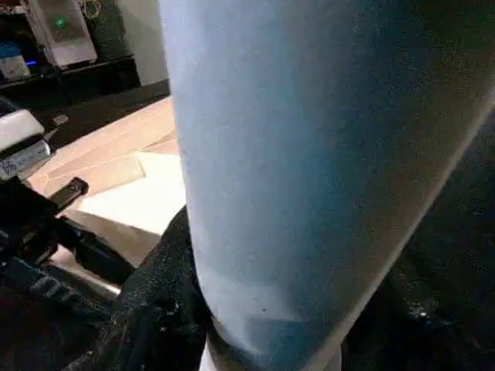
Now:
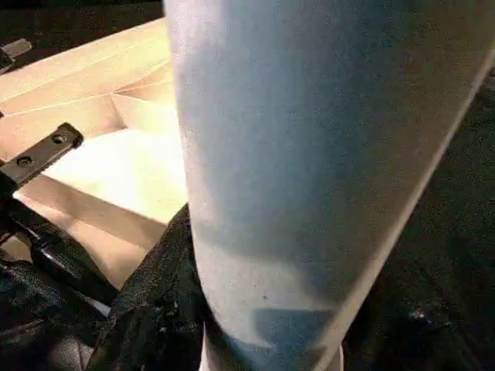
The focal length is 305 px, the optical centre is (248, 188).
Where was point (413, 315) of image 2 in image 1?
on the gripper
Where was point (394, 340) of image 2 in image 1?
on the gripper
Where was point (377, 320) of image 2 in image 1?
on the gripper
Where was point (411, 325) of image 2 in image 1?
on the gripper
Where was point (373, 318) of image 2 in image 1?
on the gripper
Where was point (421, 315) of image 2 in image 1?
on the gripper
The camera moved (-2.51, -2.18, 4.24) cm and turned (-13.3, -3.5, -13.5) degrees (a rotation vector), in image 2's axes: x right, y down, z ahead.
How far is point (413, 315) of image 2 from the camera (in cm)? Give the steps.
Same point in image 1: it moves with the camera, so can't triangulate
Estimated depth ≈ 6.9 cm
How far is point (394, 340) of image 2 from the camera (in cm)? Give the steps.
Same point in image 1: it moves with the camera, so can't triangulate
Estimated depth ≈ 7.1 cm
